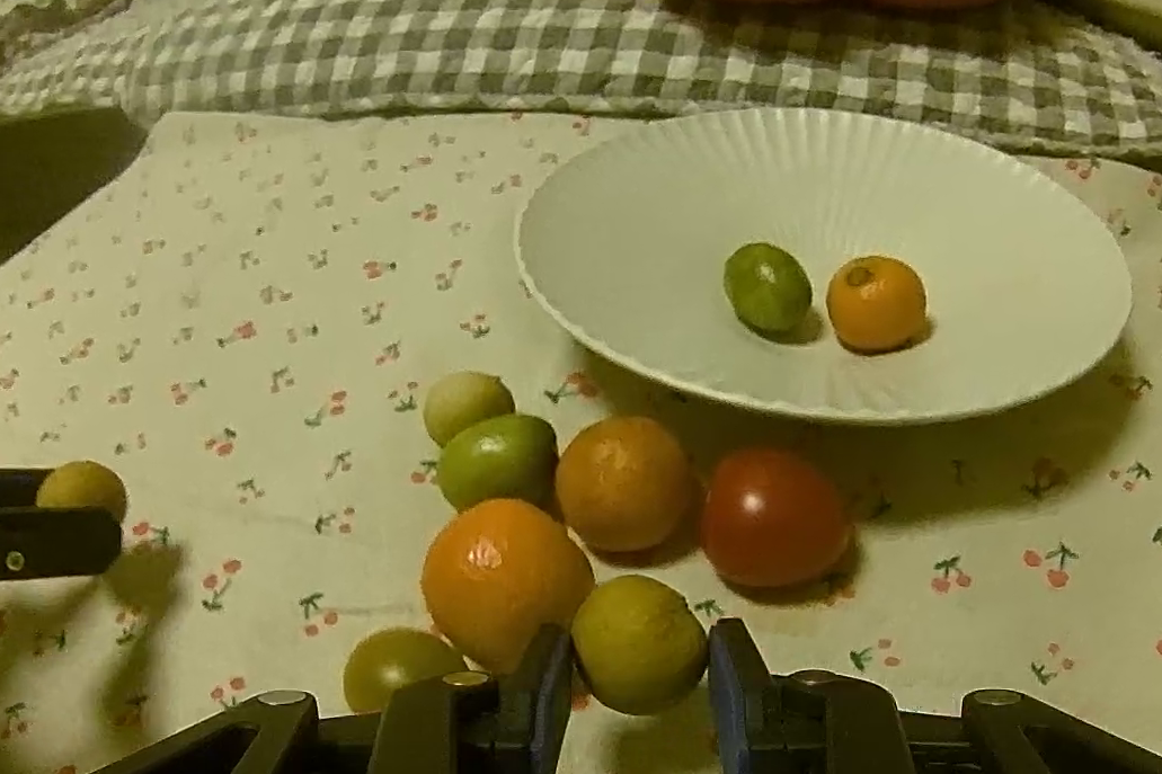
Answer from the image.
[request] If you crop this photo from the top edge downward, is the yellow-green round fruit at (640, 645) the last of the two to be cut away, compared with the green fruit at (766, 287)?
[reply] Yes.
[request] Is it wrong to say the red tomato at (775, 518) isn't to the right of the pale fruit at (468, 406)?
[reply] Yes.
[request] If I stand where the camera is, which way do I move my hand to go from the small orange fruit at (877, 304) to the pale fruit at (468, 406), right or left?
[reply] Left.
